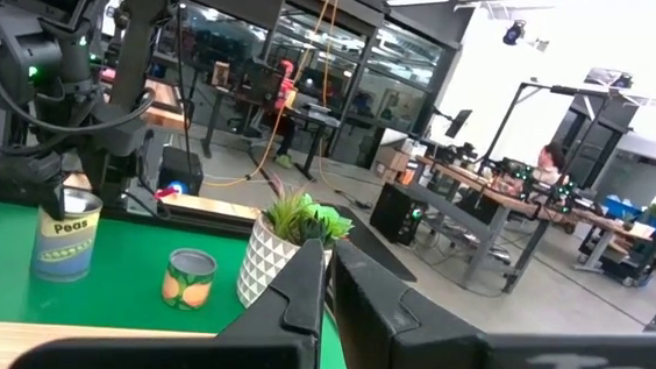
Which direction, left or right, would you tug the can at pixel <64, 238> to get it nearer the middle of the image?
(A) left (B) right
Answer: B
Imagine arms parked at each side of the frame. Which arm, right or left, would need to stretch less to reach the can at pixel <64, 238>?
(A) left (B) right
Answer: A
